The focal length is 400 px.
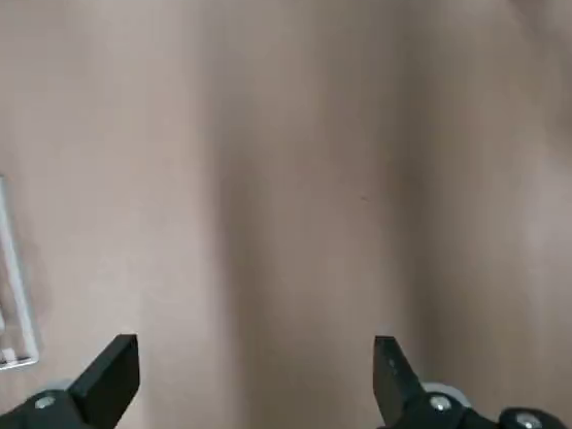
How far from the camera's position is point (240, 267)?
509 millimetres

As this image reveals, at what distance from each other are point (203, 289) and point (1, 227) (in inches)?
9.61

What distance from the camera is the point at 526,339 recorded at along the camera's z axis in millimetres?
589

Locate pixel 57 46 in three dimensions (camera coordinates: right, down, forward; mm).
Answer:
(-261, -191, 447)

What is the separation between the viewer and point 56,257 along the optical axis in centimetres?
46.9

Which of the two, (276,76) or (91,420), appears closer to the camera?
(91,420)

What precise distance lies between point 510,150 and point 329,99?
0.267 metres

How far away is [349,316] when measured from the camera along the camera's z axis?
21.24 inches

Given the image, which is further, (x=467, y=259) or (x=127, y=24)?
(x=467, y=259)

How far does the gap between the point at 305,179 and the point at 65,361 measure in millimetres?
371

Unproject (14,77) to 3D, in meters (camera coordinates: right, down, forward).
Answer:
(-0.306, -0.154, 0.442)

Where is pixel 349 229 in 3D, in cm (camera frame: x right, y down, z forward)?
(8.4, 2.0, 52.8)

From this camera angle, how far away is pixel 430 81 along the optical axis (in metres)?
0.526

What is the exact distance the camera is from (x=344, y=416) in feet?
1.813

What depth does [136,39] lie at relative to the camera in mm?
461

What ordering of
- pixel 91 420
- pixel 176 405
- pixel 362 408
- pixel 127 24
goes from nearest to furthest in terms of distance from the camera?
pixel 91 420
pixel 127 24
pixel 176 405
pixel 362 408

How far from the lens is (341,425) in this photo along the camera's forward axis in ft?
1.815

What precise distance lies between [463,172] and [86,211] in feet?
1.604

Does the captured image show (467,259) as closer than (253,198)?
No

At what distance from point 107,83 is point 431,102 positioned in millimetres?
406

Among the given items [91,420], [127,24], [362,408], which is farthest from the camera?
[362,408]

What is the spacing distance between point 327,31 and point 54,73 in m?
0.328

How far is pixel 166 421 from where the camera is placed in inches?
20.14
